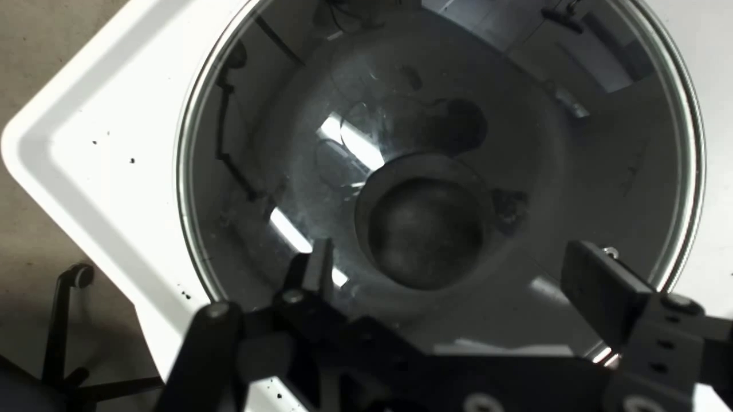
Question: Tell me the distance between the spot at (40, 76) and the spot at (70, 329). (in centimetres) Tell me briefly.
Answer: Roughly 70.5 centimeters.

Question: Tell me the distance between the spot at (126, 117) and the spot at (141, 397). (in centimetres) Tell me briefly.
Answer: Roughly 126.3 centimeters.

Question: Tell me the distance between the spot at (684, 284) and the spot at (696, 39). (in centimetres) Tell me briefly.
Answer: Roughly 16.8 centimeters.

